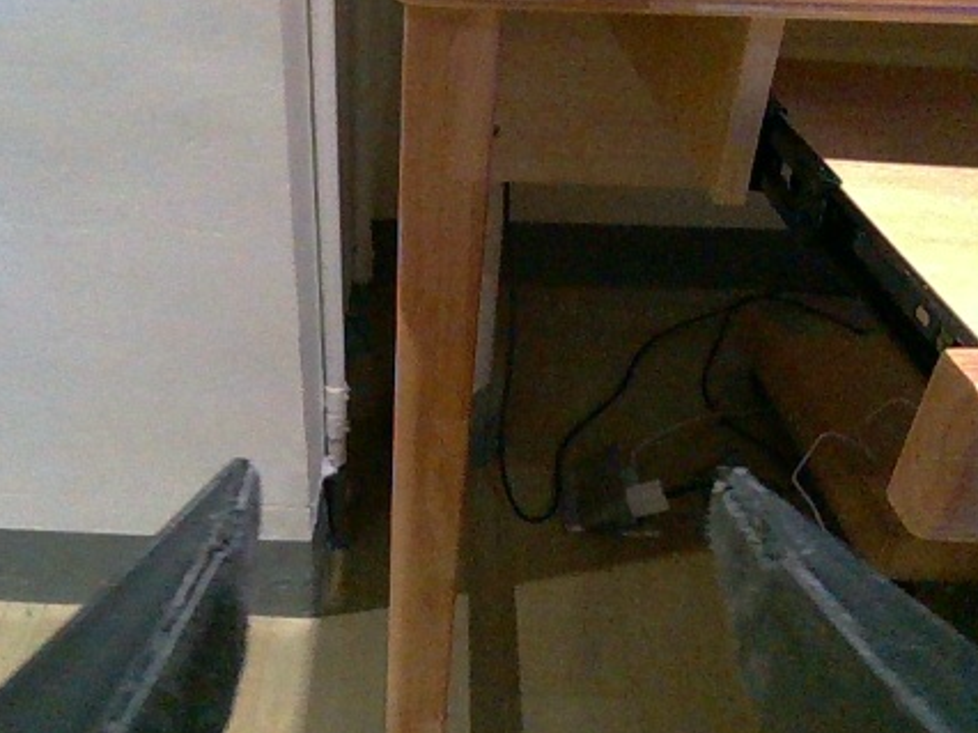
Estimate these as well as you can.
range to the pull-out tray at (976,194) from gripper tips: 31.6 centimetres
end effector tip to the desk leg at (451,56) distance: 28.5 centimetres
